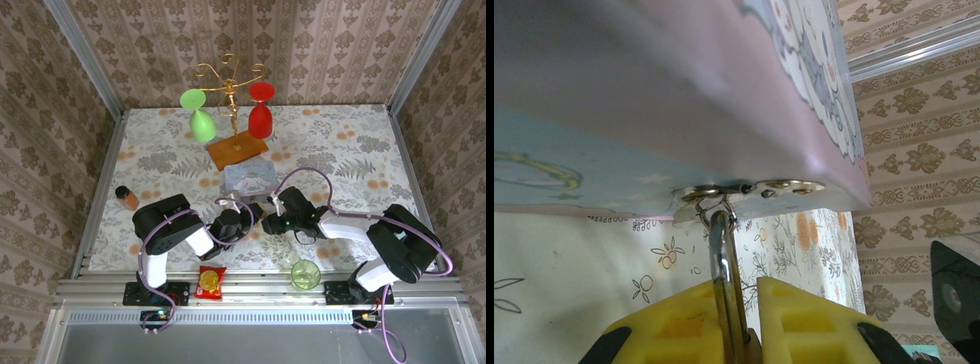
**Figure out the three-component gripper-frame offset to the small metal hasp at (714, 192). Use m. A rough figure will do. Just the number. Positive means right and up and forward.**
-0.01, 0.04, -0.01

